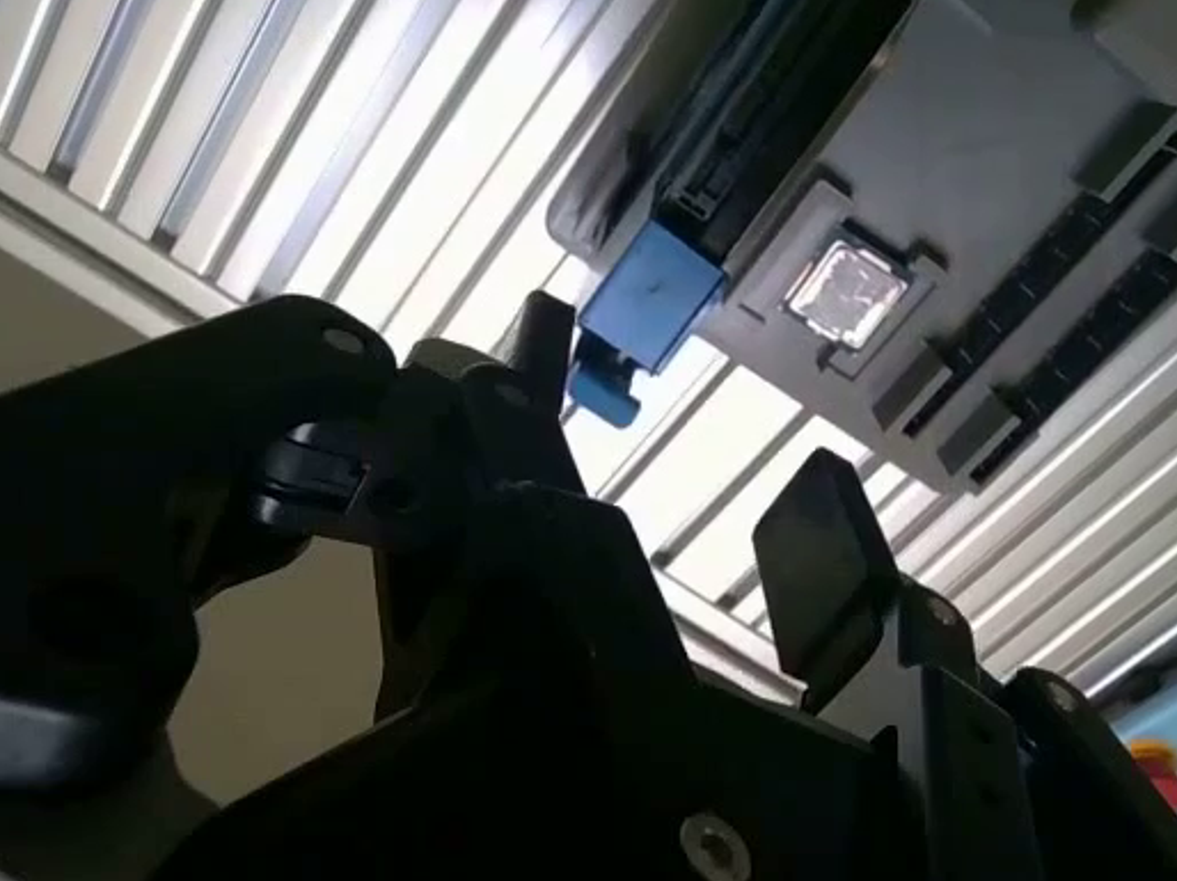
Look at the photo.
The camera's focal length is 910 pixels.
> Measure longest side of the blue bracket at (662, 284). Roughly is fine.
I'd guess 4 cm.
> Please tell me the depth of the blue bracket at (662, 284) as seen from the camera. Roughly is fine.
I'd estimate 18 cm.
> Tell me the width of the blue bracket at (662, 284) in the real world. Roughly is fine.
The blue bracket at (662, 284): about 2 cm.
